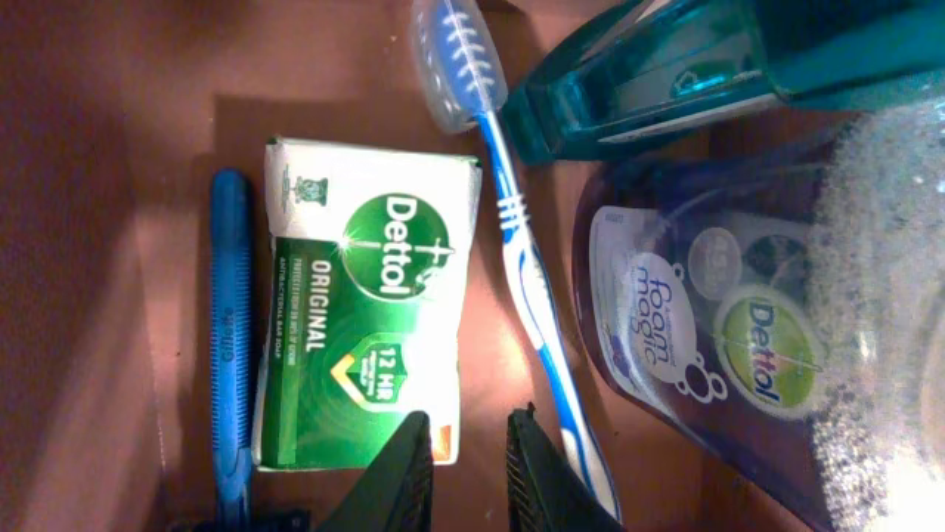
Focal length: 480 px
- need width of the Dettol soap box
(in mm)
- 48 mm
- Guess how far the toothbrush seen at x=454, y=49 is from the lens. (in mm)
- 130 mm
- Please, the length of the Dettol soap box, in mm?
- 83 mm
- Tell me how far into the scene the Dettol soap box sits, measured from the camera. (in mm)
- 121 mm
